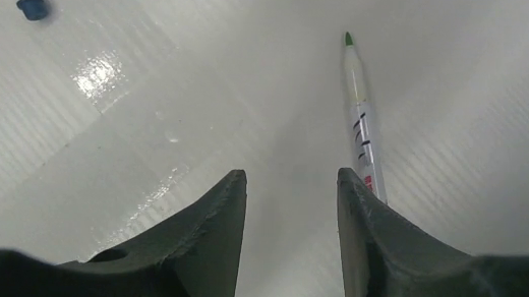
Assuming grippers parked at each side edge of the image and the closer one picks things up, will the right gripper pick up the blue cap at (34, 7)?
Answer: No
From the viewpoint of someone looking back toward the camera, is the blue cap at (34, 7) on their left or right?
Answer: Right
